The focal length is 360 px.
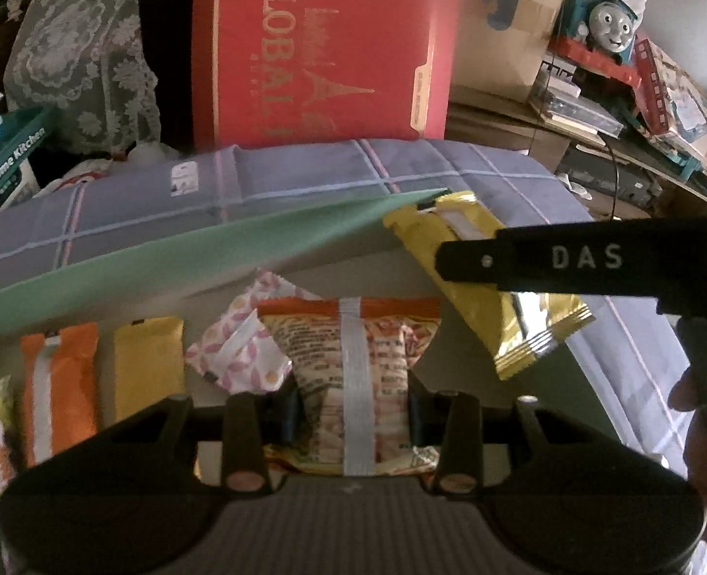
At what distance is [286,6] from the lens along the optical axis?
334 mm

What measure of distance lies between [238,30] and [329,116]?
0.543 ft

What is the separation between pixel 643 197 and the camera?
0.73 metres

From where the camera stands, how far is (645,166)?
554 mm

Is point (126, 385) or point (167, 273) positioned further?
point (167, 273)

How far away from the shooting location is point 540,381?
20.8cm

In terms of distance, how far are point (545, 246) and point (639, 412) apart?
25.4cm

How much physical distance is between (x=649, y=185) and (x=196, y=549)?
1113 mm

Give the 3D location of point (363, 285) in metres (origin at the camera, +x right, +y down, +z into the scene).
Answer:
(0.007, -0.001, 0.258)

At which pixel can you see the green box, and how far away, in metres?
(151,249), 0.192 metres

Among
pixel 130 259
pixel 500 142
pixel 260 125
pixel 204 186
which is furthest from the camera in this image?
pixel 500 142

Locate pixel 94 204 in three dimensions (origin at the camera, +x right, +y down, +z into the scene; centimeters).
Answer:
(-25.5, -8.2, 28.3)

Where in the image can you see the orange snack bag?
(354, 360)

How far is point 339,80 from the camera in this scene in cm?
40.1

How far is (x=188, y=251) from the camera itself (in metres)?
0.20

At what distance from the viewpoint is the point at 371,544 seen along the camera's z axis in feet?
0.15

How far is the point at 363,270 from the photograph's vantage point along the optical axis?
26.7cm

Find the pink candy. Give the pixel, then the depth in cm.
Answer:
(241, 354), 20.4 cm

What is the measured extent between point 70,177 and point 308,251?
0.61m

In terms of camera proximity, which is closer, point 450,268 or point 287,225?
point 450,268
